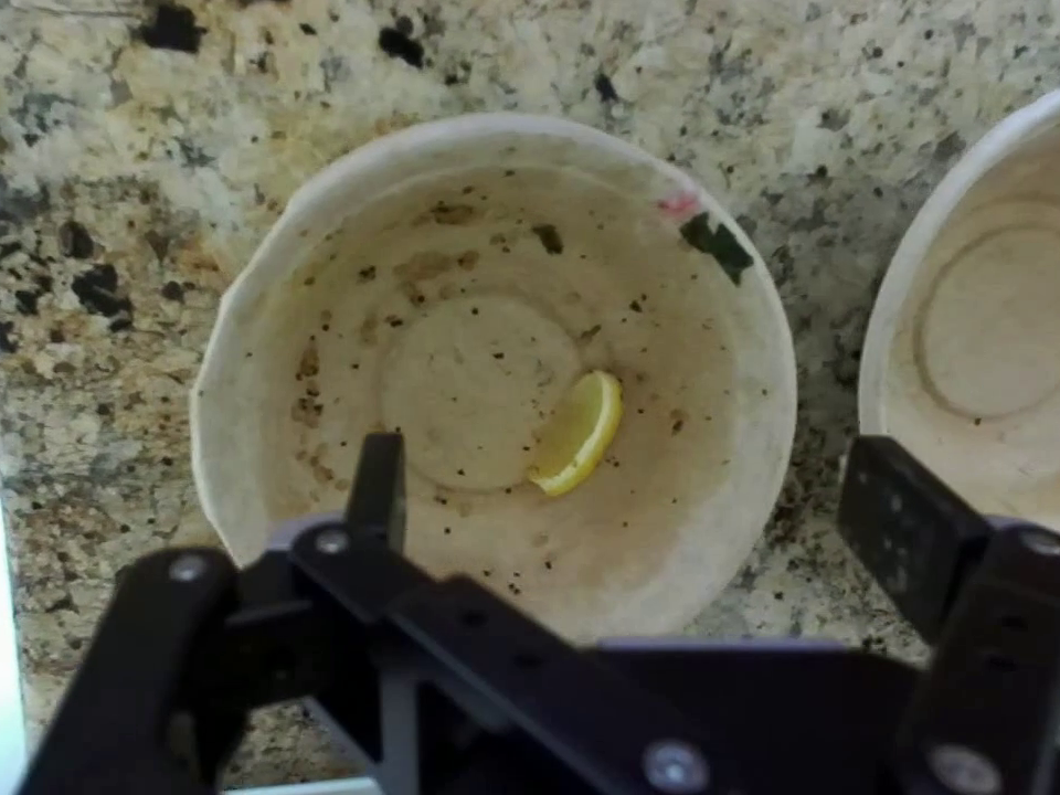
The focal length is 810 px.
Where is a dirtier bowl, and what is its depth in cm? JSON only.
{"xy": [462, 374], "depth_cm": 32.3}
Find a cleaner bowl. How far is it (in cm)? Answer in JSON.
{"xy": [1024, 320], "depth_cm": 35.6}
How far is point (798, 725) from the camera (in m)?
0.08
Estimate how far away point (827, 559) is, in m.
0.38
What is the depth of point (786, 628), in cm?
38.4
